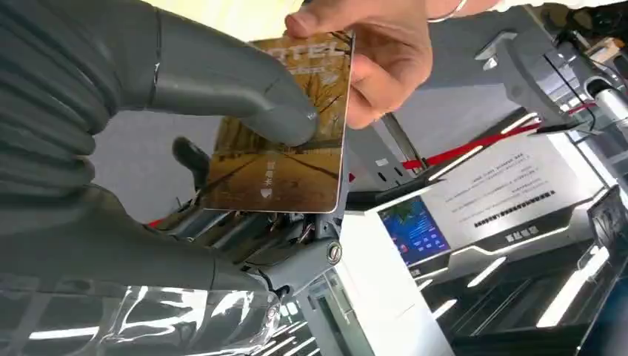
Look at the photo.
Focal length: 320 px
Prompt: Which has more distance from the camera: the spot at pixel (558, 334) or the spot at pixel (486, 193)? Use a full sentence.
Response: Given the spot at pixel (486, 193) and the spot at pixel (558, 334), the farther one from the lens is the spot at pixel (486, 193).

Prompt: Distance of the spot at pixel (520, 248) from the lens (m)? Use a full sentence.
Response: The z-distance from the camera to the spot at pixel (520, 248) is 6.01m.

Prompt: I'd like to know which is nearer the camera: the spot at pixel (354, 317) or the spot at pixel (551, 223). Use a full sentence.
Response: The spot at pixel (354, 317) and the spot at pixel (551, 223) differ in depth, and the closer of them is the spot at pixel (354, 317).

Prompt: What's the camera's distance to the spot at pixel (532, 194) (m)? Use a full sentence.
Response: The spot at pixel (532, 194) lies at roughly 5.93m from the camera.

